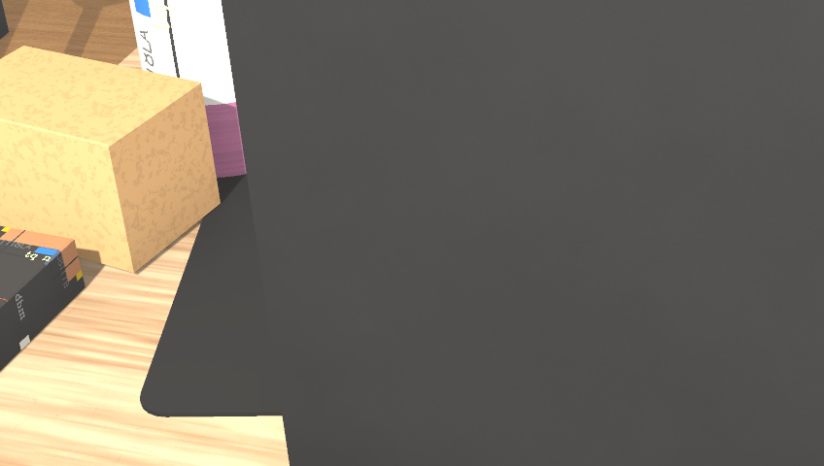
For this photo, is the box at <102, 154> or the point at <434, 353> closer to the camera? point at <434, 353>
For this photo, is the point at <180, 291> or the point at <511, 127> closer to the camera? point at <511, 127>
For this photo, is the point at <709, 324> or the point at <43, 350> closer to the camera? point at <709, 324>
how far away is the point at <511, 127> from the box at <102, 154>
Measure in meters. 0.264
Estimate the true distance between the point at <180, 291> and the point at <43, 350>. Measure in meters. 0.064
